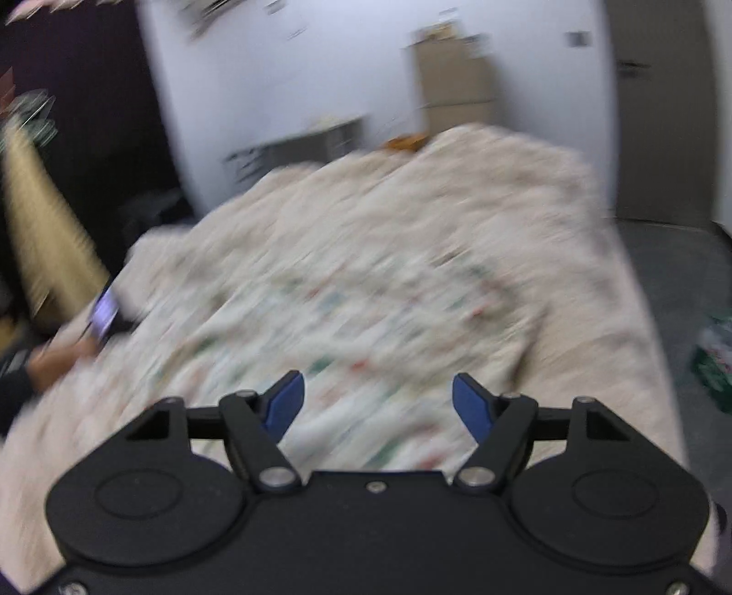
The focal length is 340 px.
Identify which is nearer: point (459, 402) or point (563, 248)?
point (459, 402)

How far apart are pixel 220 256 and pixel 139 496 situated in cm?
80.5

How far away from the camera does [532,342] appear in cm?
31.2

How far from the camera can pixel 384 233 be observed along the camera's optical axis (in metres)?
0.521

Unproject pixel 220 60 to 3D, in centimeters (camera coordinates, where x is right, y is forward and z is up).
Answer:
(-127.0, 202.0, 193.3)

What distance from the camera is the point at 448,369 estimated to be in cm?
27.6

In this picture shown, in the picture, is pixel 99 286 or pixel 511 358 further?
pixel 99 286

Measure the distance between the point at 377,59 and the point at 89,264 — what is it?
1.942 meters

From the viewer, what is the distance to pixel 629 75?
48.20 inches

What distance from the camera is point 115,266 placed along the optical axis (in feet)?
4.500

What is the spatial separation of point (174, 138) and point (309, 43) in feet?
3.731

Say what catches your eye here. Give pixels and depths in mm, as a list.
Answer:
- garment [366, 311]: 319 mm

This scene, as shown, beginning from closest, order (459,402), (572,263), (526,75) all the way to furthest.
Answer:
(459,402) < (572,263) < (526,75)

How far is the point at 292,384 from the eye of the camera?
0.115m

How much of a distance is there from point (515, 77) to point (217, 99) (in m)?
2.228

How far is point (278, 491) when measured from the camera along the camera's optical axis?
0.176 ft

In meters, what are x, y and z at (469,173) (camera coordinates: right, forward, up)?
(0.178, 0.622, 0.251)

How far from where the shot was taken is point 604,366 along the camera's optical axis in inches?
10.22
